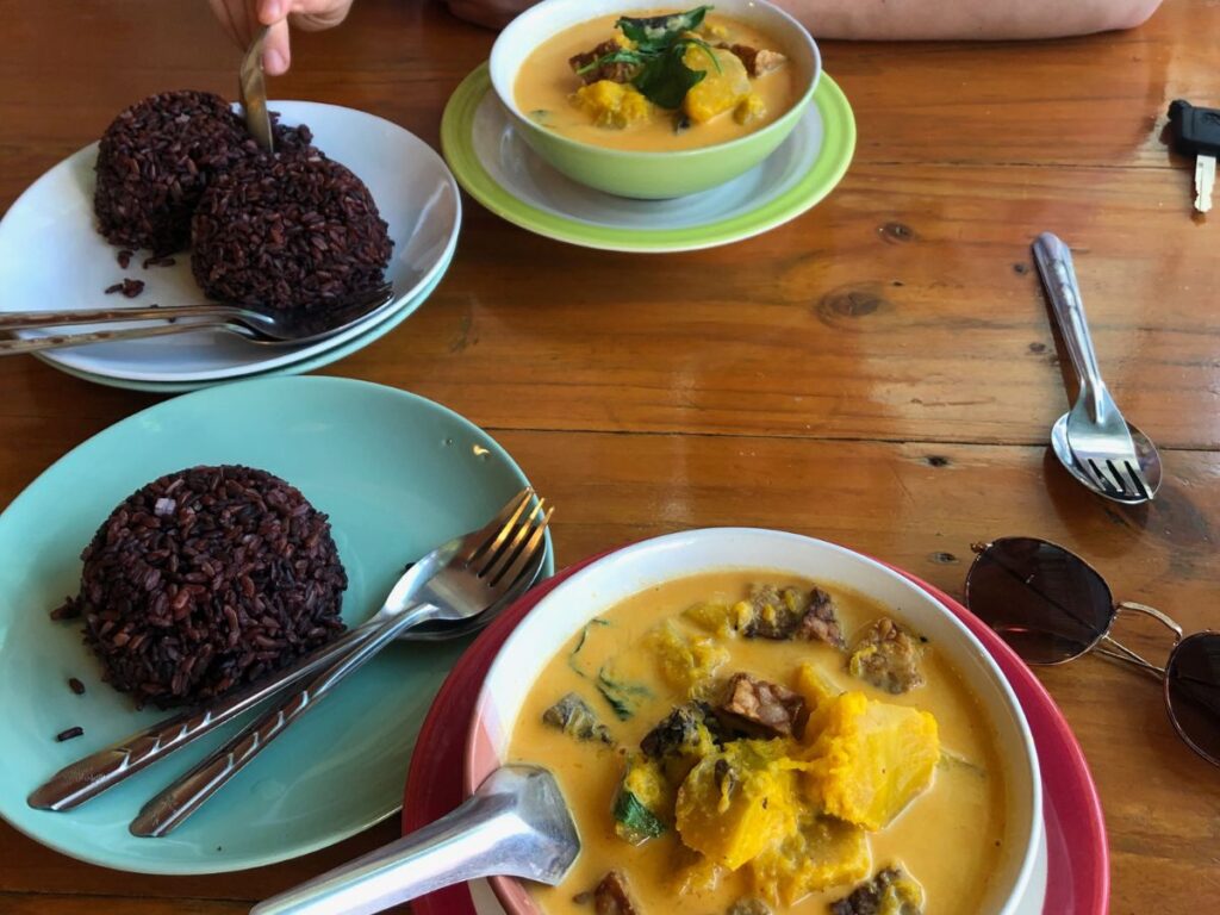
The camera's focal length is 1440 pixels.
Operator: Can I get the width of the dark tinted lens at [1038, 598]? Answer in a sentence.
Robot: The physical width of the dark tinted lens at [1038, 598] comes out to 5 centimeters.
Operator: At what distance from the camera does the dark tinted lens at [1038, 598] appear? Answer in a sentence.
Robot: The depth of the dark tinted lens at [1038, 598] is 51 centimeters.
